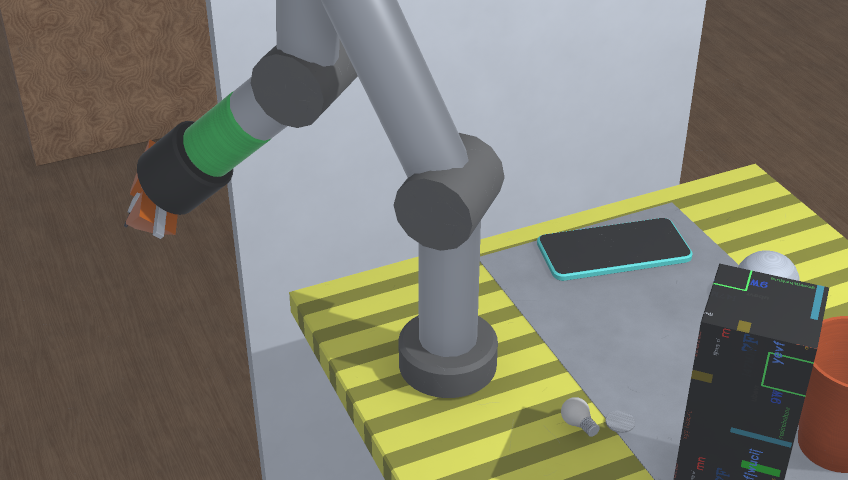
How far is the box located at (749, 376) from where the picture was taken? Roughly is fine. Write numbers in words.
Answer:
eighty-six centimetres
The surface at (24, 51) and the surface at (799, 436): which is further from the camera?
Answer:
the surface at (24, 51)
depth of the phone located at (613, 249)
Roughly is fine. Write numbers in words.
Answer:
one hundred twenty-two centimetres
